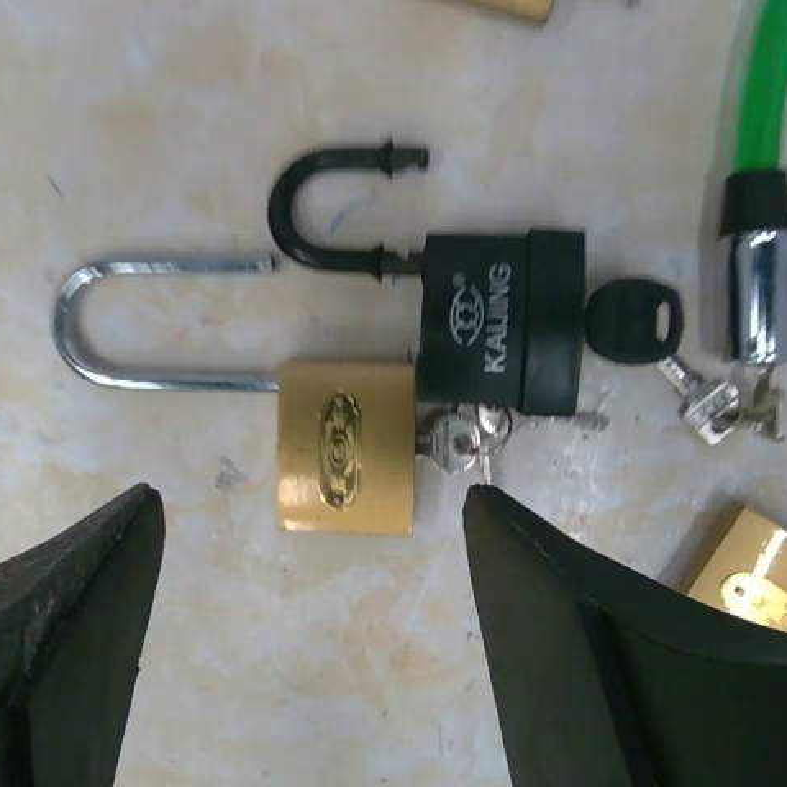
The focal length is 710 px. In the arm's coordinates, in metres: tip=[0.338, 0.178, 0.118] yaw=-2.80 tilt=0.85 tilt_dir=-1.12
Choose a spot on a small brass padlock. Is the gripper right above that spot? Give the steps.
Small brass padlock: at (343, 400)
Going straight down, the gripper lands at: (352, 455)
Gap right in the image ≈ -0.002 m
Gap up in the image ≈ 0.018 m
Image right, in the arm's axes = (cos(yaw), sin(yaw)) = (cos(-2.80), sin(-2.80)) = (-0.942, -0.335)
Image up, in the arm's axes = (-sin(yaw), cos(yaw)) = (0.335, -0.942)
Move = gap right * image right + gap up * image up = -0.002 * (-0.942, -0.335) + 0.018 * (0.335, -0.942) = (0.008, -0.016) m
Goal = tip + move = (0.338, 0.178) + (0.008, -0.016) = (0.346, 0.162) m
Distance to move = sqrt(0.008^2 + (-0.016)^2) = 0.018 m
Lined up (within 0.02 m)? 0.018 < 0.02, so yes
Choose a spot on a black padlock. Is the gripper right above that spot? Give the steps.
Black padlock: at (507, 307)
Going straight down, the gripper lands at: (352, 455)
Gap right in the image ≈ 0.047 m
Gap up in the image ≈ 0.046 m
Image right, in the arm's axes = (cos(yaw), sin(yaw)) = (cos(-2.80), sin(-2.80)) = (-0.942, -0.335)
Image up, in the arm's axes = (-sin(yaw), cos(yaw)) = (0.335, -0.942)
Move = gap right * image right + gap up * image up = 0.047 * (-0.942, -0.335) + 0.046 * (0.335, -0.942) = (-0.029, -0.059) m
Goal = tip + move = (0.338, 0.178) + (-0.029, -0.059) = (0.309, 0.119) m
Distance to move = sqrt((-0.029)^2 + (-0.059)^2) = 0.066 m
Lined up (within 0.02 m)? 0.066 >= 0.02, so no
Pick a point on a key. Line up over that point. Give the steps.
Key: at (710, 410)
Going straight down, the gripper lands at: (352, 455)
Gap right in the image ≈ 0.116 m
Gap up in the image ≈ 0.015 m
Image right, in the arm's axes = (cos(yaw), sin(yaw)) = (cos(-2.80), sin(-2.80)) = (-0.942, -0.335)
Image up, in the arm's axes = (-sin(yaw), cos(yaw)) = (0.335, -0.942)
Move = gap right * image right + gap up * image up = 0.116 * (-0.942, -0.335) + 0.015 * (0.335, -0.942) = (-0.104, -0.053) m
Goal = tip + move = (0.338, 0.178) + (-0.104, -0.053) = (0.234, 0.125) m
Distance to move = sqrt((-0.104)^2 + (-0.053)^2) = 0.117 m
Lined up to begin with (within 0.02 m)? 0.117 >= 0.02, so no
